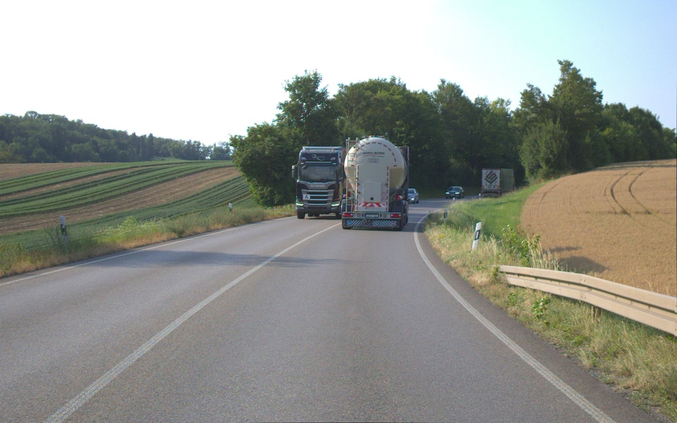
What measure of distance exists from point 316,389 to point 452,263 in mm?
17576

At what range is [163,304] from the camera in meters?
16.4

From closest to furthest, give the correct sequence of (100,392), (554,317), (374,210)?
(100,392) < (554,317) < (374,210)

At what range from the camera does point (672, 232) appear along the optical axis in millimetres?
63470

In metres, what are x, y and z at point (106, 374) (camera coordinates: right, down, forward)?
(-1.91, 1.38, 10.05)

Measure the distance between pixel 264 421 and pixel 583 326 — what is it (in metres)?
6.65

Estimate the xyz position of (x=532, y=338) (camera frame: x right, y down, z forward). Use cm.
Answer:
(216, 144, 1327)

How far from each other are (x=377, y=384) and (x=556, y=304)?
16.1ft

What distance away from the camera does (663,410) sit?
8962mm

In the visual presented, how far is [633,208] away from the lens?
79.5 m

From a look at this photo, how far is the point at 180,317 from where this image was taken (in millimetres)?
14612

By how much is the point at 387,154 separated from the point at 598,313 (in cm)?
3478

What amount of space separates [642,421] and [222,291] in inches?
420

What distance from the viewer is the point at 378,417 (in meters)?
8.41

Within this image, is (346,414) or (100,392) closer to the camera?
(346,414)

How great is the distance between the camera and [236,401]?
8850 mm

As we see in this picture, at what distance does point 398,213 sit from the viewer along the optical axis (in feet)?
159

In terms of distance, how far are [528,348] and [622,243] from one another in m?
46.4

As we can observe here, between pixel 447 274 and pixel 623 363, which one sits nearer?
pixel 623 363

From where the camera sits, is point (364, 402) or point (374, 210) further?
point (374, 210)

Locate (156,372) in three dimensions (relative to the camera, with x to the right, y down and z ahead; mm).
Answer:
(-1524, 1388, 10234)

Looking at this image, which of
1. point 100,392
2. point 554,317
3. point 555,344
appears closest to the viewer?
point 100,392

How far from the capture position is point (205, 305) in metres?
16.3
